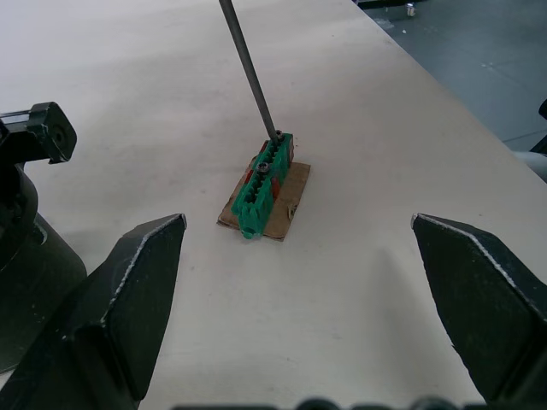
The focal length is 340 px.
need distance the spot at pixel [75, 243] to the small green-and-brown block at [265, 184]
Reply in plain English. A straight line from the spot at pixel [75, 243] to the small green-and-brown block at [265, 184] would be 7.7 centimeters long.
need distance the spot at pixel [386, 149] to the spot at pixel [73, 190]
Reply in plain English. A straight line from the spot at pixel [386, 149] to the spot at pixel [73, 190] would be 14.2 centimeters long.
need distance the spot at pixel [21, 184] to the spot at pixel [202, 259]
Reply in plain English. A straight line from the spot at pixel [21, 184] to the spot at pixel [202, 259] would be 5.8 centimeters long.
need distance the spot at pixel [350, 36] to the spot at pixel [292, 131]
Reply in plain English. A straight line from the spot at pixel [350, 36] to the spot at pixel [292, 131] would be 11.8 centimeters long.
